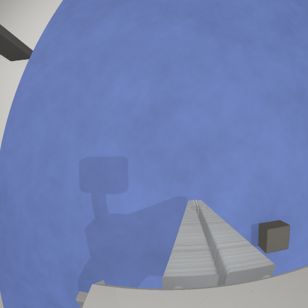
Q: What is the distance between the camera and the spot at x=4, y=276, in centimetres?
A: 22
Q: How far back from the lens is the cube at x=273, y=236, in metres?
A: 0.14
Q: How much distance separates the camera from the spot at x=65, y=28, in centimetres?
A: 24
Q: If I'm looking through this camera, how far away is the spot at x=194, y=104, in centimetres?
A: 19
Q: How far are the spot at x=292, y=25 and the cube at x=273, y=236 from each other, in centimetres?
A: 28
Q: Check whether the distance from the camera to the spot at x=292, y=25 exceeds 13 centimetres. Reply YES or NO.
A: YES
